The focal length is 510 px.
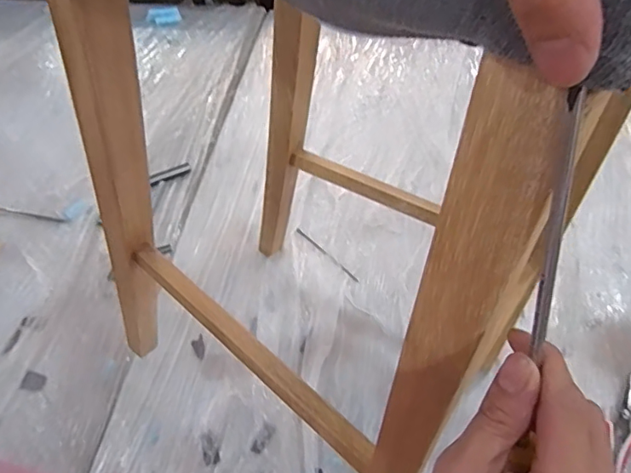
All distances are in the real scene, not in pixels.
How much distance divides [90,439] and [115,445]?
4.2cm

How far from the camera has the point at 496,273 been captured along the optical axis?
23.1 cm

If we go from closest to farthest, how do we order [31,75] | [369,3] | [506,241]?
1. [369,3]
2. [506,241]
3. [31,75]

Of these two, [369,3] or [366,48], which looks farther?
[366,48]

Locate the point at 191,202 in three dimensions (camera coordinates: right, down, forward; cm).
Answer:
(-24.4, -6.6, 102.5)

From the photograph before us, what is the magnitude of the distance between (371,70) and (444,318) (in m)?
0.973

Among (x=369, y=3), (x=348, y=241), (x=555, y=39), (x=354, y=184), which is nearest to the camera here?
(x=555, y=39)

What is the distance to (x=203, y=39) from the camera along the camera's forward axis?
1.257 meters

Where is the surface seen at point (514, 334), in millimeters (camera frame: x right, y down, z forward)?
(97, 48, 242)

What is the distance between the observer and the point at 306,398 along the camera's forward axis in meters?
0.473

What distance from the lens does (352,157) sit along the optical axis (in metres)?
1.031

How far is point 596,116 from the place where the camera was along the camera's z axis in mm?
172

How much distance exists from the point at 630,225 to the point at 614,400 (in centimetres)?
32.3

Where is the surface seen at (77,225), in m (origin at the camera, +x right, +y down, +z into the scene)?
(-0.456, -0.022, 1.016)

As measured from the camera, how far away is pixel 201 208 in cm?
101.5

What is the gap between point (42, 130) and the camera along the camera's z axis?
3.869 ft

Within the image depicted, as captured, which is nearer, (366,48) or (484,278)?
(484,278)

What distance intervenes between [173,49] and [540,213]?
1213mm

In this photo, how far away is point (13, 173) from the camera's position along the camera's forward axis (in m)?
1.127

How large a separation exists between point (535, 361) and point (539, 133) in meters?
0.101

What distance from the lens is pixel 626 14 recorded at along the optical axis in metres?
0.142

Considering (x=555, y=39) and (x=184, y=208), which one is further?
(x=184, y=208)

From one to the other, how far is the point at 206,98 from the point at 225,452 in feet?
2.431
